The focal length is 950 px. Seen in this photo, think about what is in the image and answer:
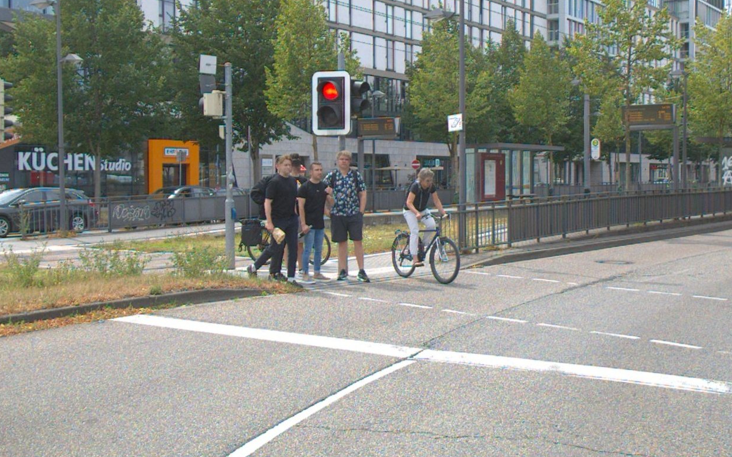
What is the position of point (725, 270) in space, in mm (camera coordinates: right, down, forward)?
(6431, 714, 16968)

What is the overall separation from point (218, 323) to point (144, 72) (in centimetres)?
3020

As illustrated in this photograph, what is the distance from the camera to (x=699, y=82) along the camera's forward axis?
3507 cm

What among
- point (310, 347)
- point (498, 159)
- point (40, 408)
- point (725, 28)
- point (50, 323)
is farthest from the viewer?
point (498, 159)

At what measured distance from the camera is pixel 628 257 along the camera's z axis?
63.9 ft

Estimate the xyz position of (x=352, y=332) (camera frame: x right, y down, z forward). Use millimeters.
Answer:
(-138, 987, 9554)

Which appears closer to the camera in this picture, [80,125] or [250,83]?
[80,125]

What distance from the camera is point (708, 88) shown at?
3546 cm

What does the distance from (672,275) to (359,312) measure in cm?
744

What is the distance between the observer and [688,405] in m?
6.70

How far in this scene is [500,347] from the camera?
896 centimetres

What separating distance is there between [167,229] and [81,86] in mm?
15433

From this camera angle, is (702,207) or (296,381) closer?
(296,381)

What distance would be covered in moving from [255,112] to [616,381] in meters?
41.4

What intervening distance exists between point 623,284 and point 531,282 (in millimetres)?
1400

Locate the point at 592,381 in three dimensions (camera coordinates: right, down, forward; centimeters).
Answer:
(175, 113, 738)

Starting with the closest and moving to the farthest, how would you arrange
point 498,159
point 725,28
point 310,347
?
point 310,347
point 725,28
point 498,159

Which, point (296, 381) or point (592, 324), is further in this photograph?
point (592, 324)

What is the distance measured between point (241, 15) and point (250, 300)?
1432 inches

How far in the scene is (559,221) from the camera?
72.2 feet

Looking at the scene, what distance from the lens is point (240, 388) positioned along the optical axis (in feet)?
22.6

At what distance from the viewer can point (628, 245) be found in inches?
897

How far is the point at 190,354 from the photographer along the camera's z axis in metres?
8.06
